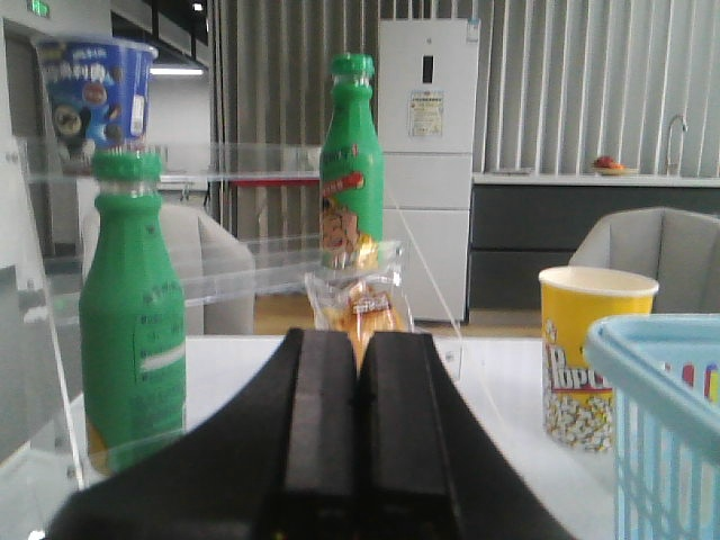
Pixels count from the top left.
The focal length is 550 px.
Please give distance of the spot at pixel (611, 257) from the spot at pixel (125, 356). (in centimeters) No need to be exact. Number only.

178

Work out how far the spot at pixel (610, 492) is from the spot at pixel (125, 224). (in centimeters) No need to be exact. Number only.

49

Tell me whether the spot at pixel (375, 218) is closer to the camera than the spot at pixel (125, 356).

Nope.

